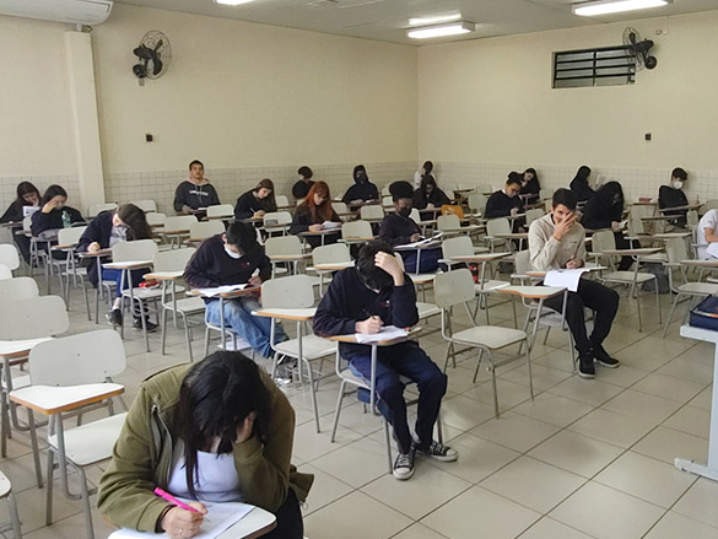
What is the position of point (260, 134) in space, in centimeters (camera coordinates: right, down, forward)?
(-144, -210, 1044)

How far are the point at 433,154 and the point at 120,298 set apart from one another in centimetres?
791

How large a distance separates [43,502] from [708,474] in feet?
10.5

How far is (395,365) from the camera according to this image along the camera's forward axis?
140 inches

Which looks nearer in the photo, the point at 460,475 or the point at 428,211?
the point at 460,475

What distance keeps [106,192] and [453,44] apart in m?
6.41

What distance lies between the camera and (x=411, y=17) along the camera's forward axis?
31.3 feet

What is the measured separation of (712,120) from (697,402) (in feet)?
19.8

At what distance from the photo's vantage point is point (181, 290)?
7.30 meters

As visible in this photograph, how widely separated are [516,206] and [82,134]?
5.48 meters

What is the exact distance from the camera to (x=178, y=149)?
31.8ft

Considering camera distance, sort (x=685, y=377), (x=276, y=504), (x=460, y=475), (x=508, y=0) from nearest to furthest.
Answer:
(x=276, y=504) → (x=460, y=475) → (x=685, y=377) → (x=508, y=0)

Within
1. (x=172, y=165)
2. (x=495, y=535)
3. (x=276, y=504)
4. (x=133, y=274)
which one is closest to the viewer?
(x=276, y=504)

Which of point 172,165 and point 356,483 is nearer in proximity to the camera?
point 356,483

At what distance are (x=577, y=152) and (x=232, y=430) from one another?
9.44 metres

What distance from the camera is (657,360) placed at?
4755 millimetres

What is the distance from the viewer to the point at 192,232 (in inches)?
295

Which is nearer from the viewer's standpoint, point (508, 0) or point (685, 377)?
point (685, 377)

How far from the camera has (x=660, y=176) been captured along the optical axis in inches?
358

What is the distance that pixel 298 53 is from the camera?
10703mm

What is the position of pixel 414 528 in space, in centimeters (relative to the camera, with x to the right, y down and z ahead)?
(26, 113, 290)

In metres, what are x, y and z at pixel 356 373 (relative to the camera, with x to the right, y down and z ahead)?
(0.01, 0.55, 3.56)

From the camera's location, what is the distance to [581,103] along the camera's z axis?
10005 mm
